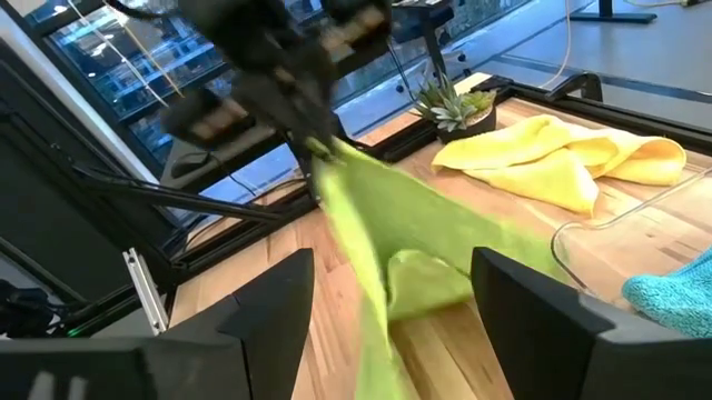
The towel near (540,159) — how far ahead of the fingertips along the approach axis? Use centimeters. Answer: 36.9 cm
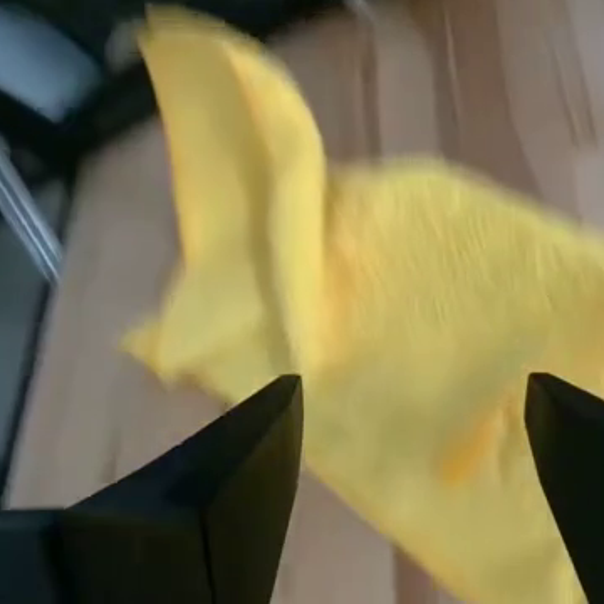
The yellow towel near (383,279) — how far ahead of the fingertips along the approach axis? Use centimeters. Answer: 14.0 cm
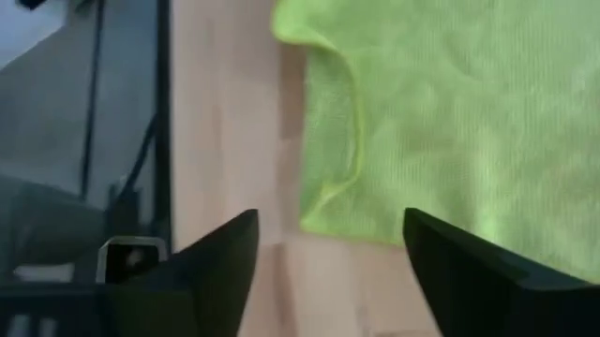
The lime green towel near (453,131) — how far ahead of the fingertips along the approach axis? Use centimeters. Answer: 6.7 cm
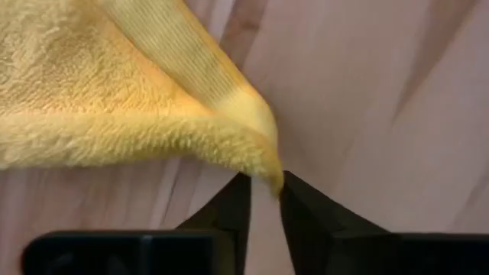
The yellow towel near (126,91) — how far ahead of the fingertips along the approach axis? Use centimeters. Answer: 1.5 cm
